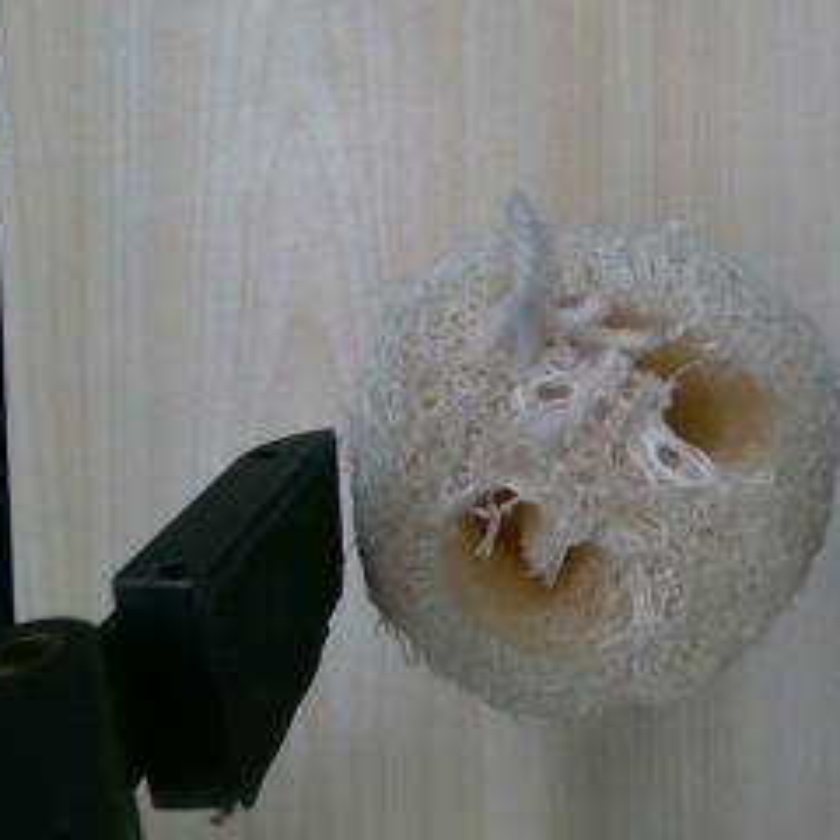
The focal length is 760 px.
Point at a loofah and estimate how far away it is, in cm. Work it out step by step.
Pixel: (596, 425)
Edges: (539, 713), (639, 237)
Apparent span = sqrt((639 - 539)**2 + (713 - 237)**2) = 486 px
Physical span ~ 5.8 cm
Distance from the camera = focal length * physical span / apparent span = 760 * 5.8 / 486 = 9.1 cm
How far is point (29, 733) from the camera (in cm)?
5.4
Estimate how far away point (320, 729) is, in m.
0.172
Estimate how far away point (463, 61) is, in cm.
16.6
